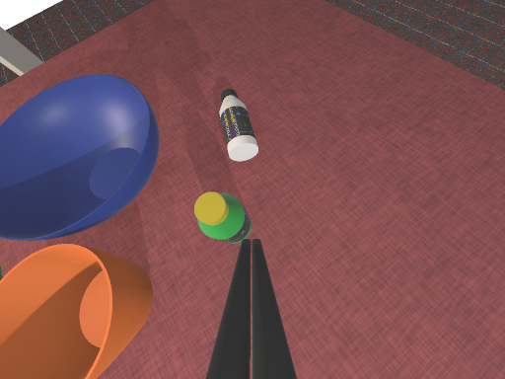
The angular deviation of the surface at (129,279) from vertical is 12 deg.
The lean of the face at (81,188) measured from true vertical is 59 deg.
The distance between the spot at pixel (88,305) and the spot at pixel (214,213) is 25.2 centimeters.
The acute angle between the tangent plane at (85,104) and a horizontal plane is 60 deg.
